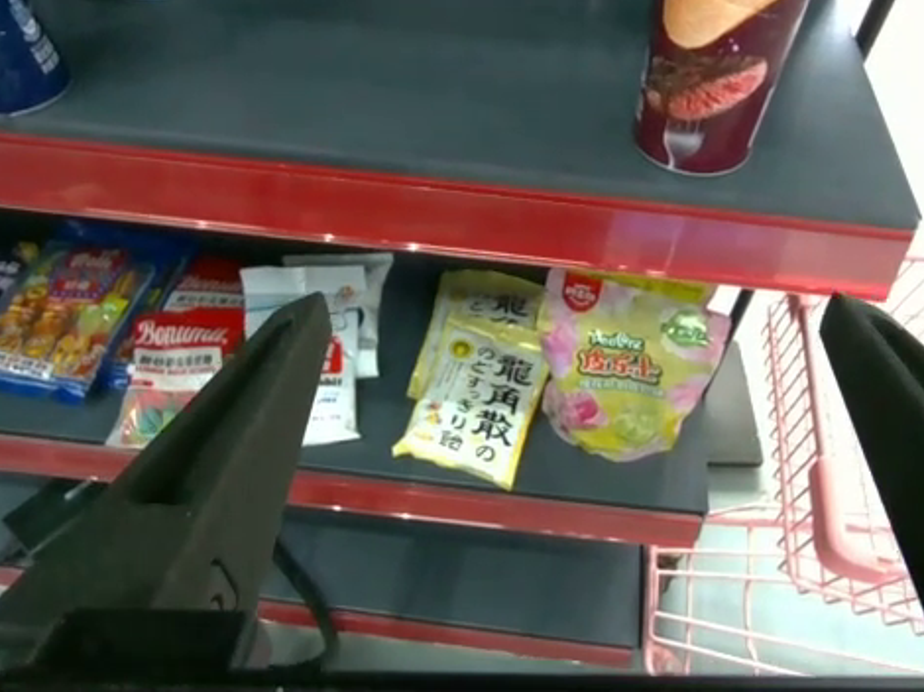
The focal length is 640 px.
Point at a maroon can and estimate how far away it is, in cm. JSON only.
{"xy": [724, 24], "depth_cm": 27.5}
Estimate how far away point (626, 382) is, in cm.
61.7
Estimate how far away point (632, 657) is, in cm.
95.2
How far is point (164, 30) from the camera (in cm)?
40.9
